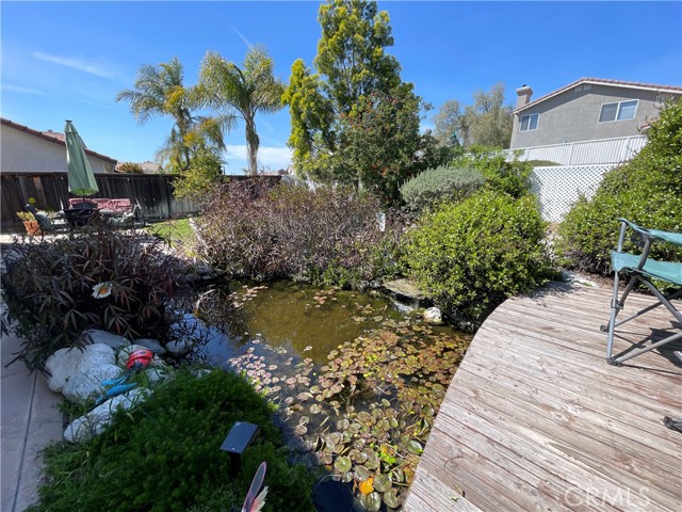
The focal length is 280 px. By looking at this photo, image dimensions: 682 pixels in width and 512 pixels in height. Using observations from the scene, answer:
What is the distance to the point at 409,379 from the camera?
2729mm

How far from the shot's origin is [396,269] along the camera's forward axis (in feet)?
15.5

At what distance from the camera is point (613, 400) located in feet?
5.85

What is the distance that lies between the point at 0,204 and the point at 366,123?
11.1 metres

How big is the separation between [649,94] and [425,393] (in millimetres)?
17572

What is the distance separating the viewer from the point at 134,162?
16.6 meters

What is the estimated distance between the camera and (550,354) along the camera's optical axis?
226 cm

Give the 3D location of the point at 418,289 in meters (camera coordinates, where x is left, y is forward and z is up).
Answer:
(-1.16, 4.20, -0.51)

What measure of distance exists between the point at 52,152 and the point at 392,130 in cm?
1472

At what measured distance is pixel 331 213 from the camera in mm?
5469

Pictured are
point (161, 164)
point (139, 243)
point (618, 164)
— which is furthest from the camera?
point (161, 164)

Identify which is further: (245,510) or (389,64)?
(389,64)

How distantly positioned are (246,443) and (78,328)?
2198 mm

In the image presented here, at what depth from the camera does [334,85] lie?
32.1ft

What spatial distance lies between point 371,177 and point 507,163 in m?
3.89

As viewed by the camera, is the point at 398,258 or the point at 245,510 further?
the point at 398,258

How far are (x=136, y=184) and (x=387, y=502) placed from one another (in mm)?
13221

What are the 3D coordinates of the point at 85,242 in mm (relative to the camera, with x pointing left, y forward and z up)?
(2264, 2469, 118)

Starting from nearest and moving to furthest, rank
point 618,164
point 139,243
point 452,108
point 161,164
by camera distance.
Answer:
point 139,243 → point 618,164 → point 161,164 → point 452,108

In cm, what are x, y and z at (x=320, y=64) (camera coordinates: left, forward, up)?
(72, 962, 661)

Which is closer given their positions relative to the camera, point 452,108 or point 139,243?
point 139,243

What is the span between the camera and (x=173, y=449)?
4.43ft

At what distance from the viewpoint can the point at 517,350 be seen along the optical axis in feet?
7.72
